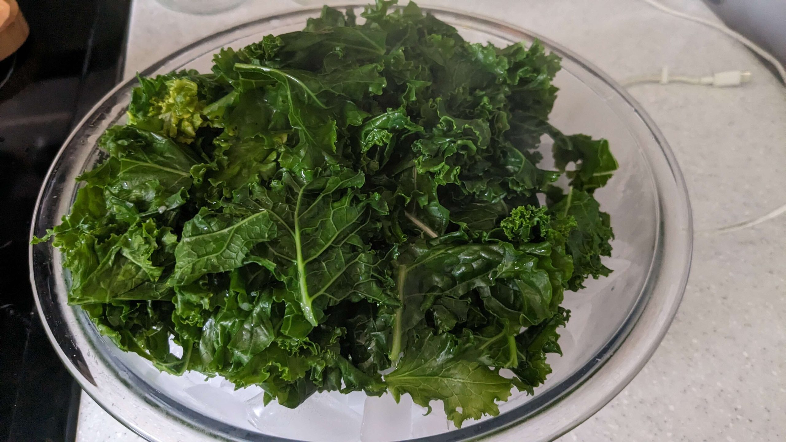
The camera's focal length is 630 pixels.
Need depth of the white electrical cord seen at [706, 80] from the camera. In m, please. The white electrical cord seen at [706, 80] sits about 0.37 metres away.
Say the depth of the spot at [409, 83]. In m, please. The camera is 0.24 metres from the spot at [409, 83].
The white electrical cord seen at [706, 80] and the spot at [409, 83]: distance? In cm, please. approx 22 centimetres
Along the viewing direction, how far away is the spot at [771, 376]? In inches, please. Close to 11 inches.
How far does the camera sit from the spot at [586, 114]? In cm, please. 32 centimetres.
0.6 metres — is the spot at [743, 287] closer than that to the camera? yes
